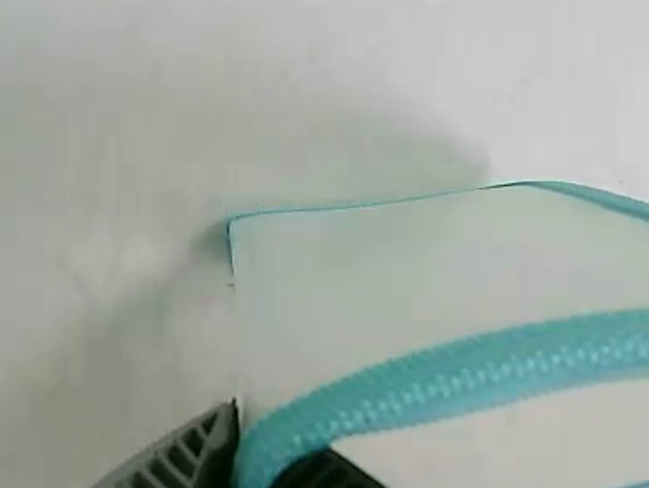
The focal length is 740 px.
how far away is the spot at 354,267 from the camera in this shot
Around 25.7 cm
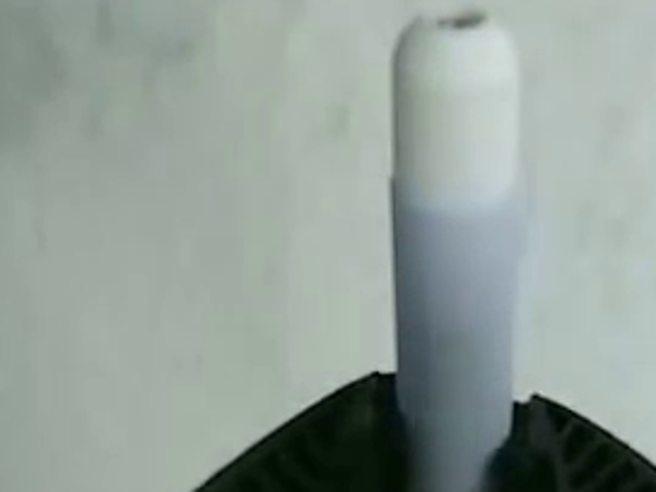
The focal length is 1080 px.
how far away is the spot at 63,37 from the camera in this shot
Around 31.5 cm
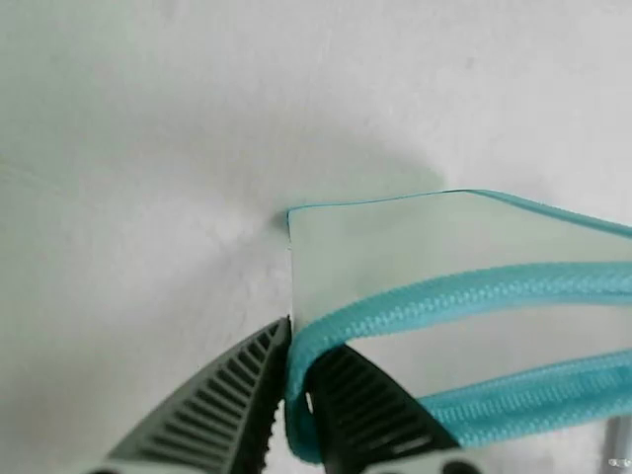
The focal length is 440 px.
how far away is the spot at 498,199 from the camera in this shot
Around 29.9 cm
